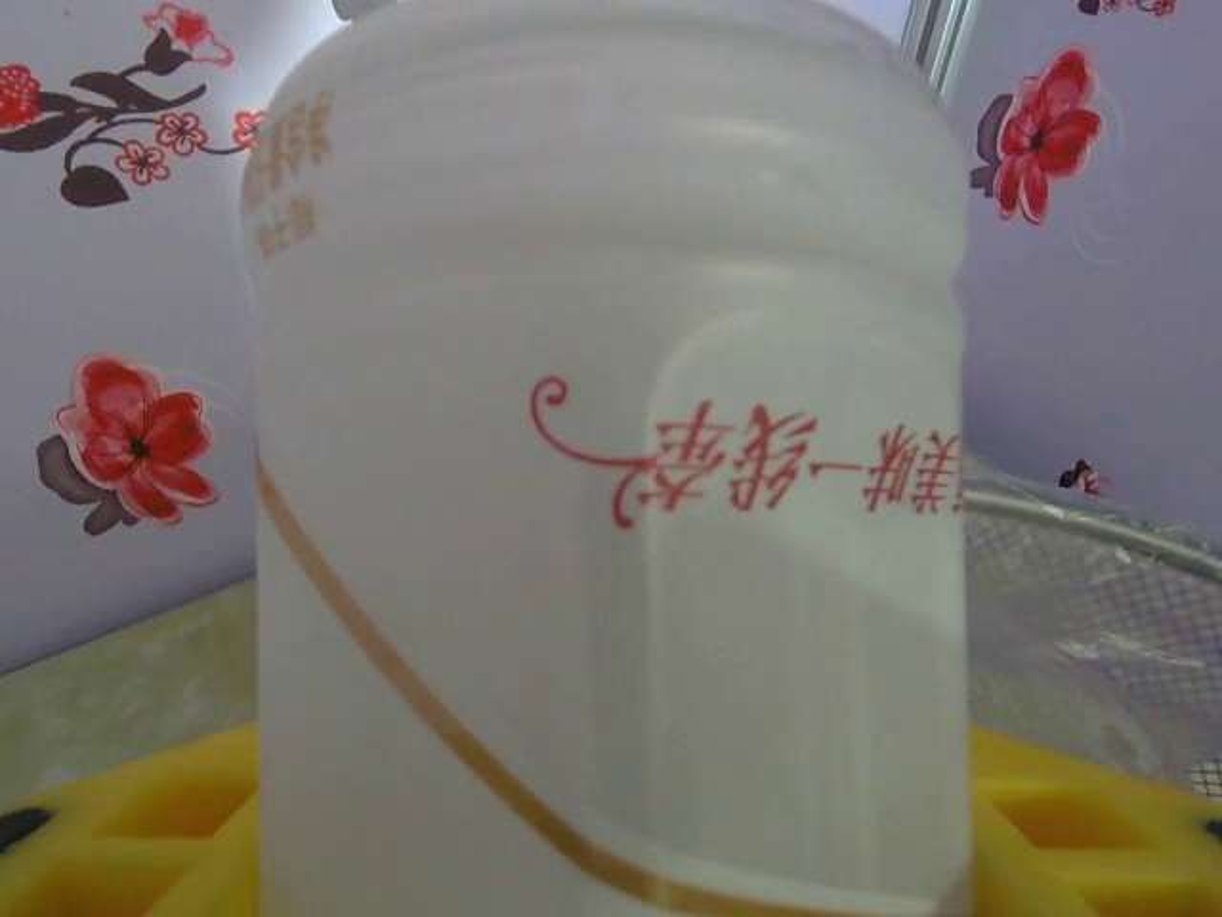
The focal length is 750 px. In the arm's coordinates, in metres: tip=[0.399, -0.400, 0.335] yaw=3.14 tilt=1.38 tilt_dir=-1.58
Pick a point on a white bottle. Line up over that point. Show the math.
White bottle: at (604, 266)
Going straight down, the gripper lands at: (619, 692)
Gap right in the picture ≈ -0.004 m
Gap up in the picture ≈ -0.002 m
Picture right, in the arm's axes = (cos(yaw), sin(yaw)) = (cos(3.14), sin(3.14)) = (-1.000, 0.002)
Picture up, in the arm's axes = (-sin(yaw), cos(yaw)) = (-0.002, -1.000)
Move = gap right × picture right + gap up × picture up = -0.004 × (-1.000, 0.002) + (-0.002) × (-0.002, -1.000) = (0.004, 0.002) m
Target = tip + move = (0.399, -0.400) + (0.004, 0.002) = (0.403, -0.398) m
Distance to move = √(0.004² + 0.002²) = 0.004 m
Lined up already (within 0.02 m)? 0.004 < 0.02, so yes
